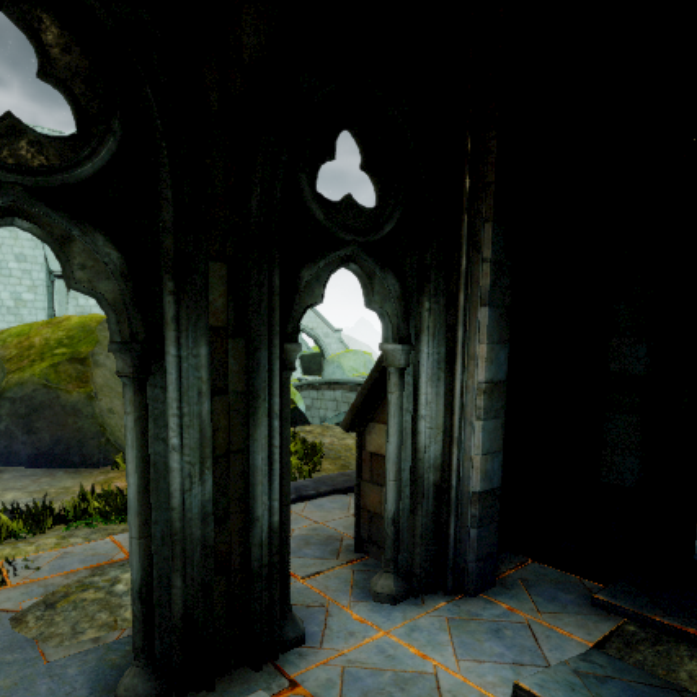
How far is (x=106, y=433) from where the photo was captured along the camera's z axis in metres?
10.7

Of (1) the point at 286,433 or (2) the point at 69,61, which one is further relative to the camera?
(1) the point at 286,433

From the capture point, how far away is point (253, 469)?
10.7 feet

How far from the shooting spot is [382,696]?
3126 mm

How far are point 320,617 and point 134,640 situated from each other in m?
1.60

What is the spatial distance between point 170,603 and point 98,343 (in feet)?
36.9

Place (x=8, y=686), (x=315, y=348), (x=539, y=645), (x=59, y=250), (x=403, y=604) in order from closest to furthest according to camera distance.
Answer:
(x=59, y=250), (x=8, y=686), (x=539, y=645), (x=403, y=604), (x=315, y=348)

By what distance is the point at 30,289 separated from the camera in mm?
23324

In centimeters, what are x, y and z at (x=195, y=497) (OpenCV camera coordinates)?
(-93, 91, 302)

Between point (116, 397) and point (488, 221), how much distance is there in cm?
1028

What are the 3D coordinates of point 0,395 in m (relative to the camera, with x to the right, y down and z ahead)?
(-7.61, 1.06, 10.94)

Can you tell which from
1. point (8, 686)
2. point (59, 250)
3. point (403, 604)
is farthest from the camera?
point (403, 604)

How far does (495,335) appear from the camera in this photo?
455cm

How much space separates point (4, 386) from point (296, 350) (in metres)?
10.4

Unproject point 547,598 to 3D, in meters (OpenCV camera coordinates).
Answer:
(1.76, 2.23, 4.52)

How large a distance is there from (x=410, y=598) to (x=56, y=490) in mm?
7111

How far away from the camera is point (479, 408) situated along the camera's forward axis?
4.49 metres

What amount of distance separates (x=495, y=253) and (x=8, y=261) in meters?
24.6

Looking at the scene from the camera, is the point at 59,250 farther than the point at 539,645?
No

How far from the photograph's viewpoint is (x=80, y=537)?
564cm

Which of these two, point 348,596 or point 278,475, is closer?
point 278,475

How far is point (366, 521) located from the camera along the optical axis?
5323 mm

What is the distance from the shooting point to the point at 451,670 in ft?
11.2
